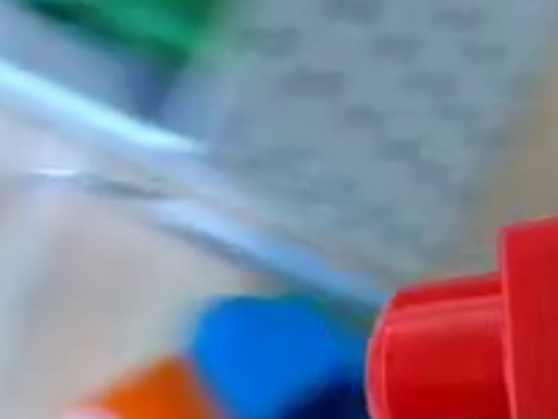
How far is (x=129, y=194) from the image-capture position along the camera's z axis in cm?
37.4

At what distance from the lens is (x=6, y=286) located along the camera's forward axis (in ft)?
1.297

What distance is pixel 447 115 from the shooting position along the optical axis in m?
0.264

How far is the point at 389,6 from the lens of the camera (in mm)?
228

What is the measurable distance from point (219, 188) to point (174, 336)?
0.143 meters

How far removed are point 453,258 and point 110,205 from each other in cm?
14.9

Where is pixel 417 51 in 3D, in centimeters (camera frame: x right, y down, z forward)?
(3.7, -4.1, 24.2)

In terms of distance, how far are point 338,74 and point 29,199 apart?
0.701 feet

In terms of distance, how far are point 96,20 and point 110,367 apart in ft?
0.545

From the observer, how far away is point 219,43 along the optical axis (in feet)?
0.637

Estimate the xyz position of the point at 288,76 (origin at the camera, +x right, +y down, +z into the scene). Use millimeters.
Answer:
(3, -29, 210)

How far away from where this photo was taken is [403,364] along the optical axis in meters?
0.109

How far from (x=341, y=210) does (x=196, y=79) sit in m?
0.062

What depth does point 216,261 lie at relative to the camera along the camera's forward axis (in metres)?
0.340

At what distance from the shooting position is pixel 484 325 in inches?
4.16

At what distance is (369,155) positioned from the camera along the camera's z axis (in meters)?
0.243

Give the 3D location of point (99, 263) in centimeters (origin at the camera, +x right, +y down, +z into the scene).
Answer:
(-6.5, 2.2, 37.1)

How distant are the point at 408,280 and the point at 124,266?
5.05 inches
